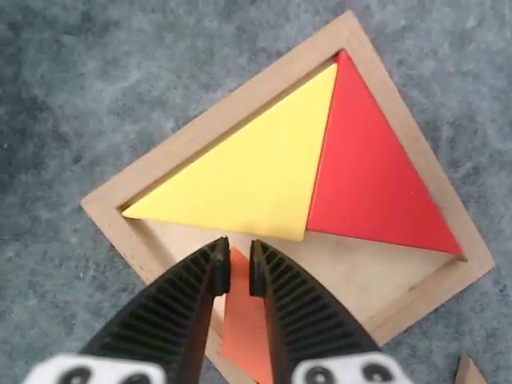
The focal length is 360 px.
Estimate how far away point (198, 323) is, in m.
0.093
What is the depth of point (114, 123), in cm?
13.5
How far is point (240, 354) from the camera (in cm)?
14.1
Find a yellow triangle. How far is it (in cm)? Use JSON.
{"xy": [251, 184], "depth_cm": 13.8}
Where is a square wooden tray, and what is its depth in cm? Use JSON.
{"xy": [388, 284], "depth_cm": 16.0}
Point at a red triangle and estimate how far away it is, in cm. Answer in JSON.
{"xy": [370, 194], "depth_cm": 14.3}
